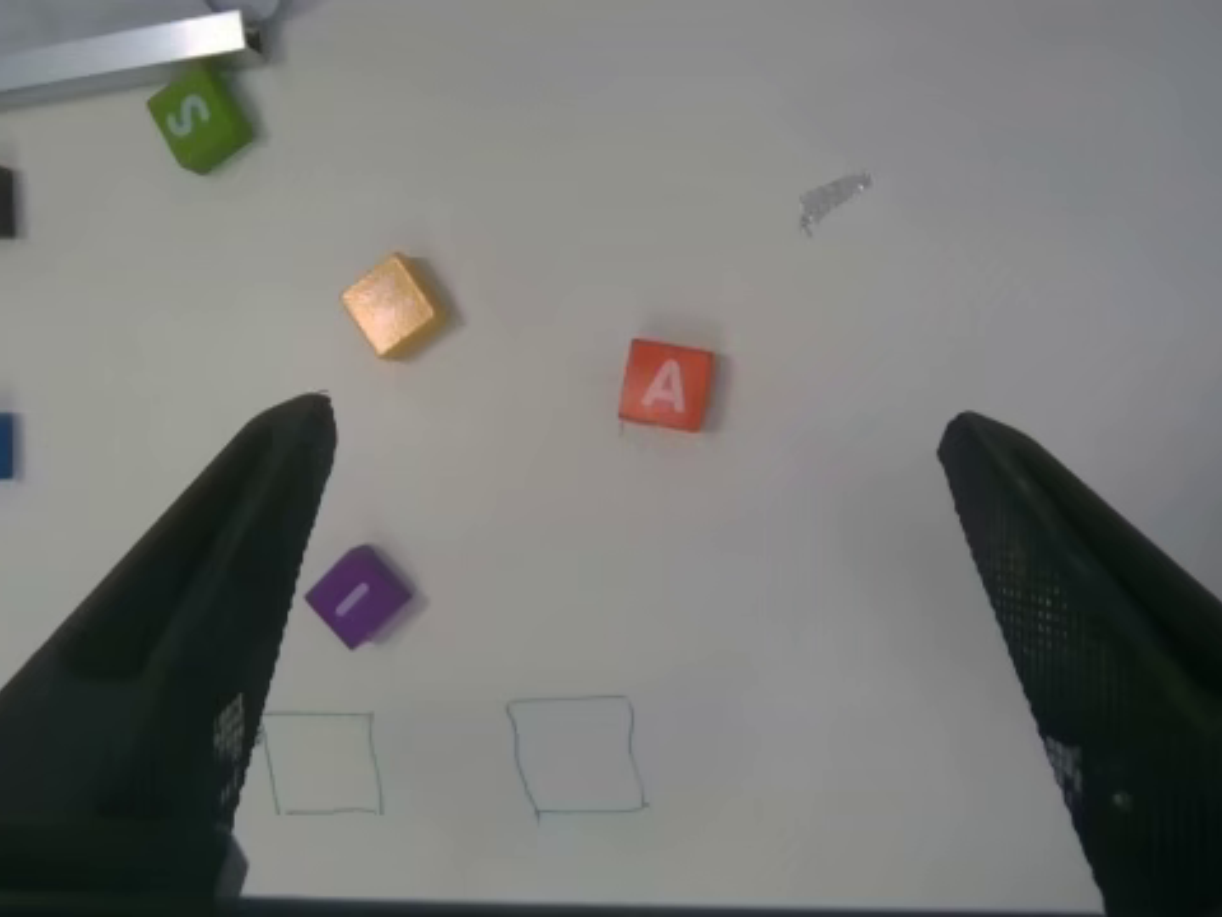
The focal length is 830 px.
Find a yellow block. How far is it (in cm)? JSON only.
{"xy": [393, 309], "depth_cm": 31.5}
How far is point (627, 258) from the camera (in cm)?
31.5
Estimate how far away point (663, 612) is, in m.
0.321
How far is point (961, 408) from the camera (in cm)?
29.8
